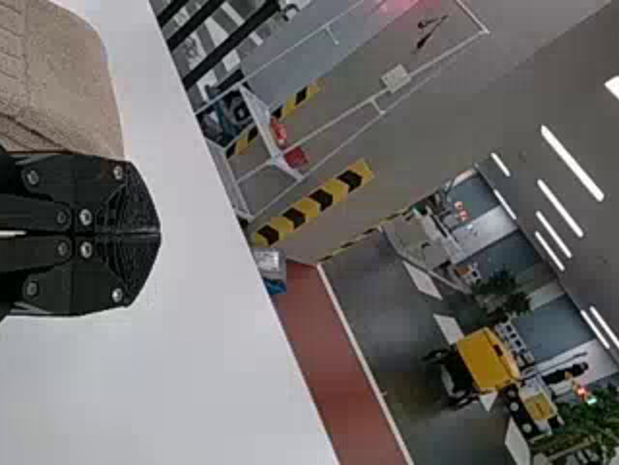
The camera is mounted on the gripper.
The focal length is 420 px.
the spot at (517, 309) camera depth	12.91 meters
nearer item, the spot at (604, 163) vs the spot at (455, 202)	the spot at (604, 163)
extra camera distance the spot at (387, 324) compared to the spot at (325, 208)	1.71 meters
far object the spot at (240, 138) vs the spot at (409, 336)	the spot at (409, 336)
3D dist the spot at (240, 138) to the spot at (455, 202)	10.55 meters
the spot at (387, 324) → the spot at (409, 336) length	0.55 meters
